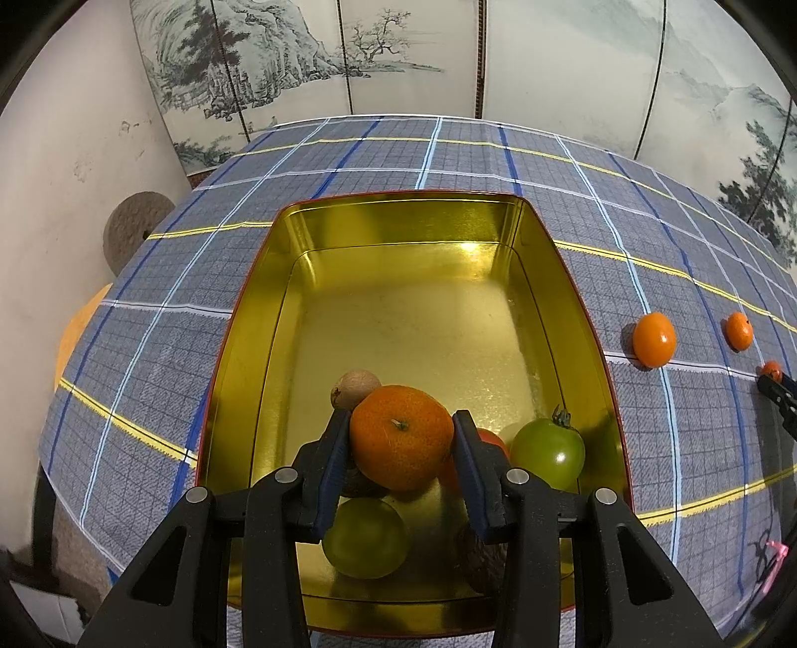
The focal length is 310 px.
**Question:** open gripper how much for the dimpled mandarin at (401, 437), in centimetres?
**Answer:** Approximately 3.9 cm.

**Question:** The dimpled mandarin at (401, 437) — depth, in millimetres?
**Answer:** That's 99 mm.

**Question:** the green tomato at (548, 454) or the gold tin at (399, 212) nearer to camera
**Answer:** It's the green tomato.

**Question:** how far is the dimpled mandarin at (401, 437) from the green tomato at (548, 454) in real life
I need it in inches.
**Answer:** It comes to 2.6 in.

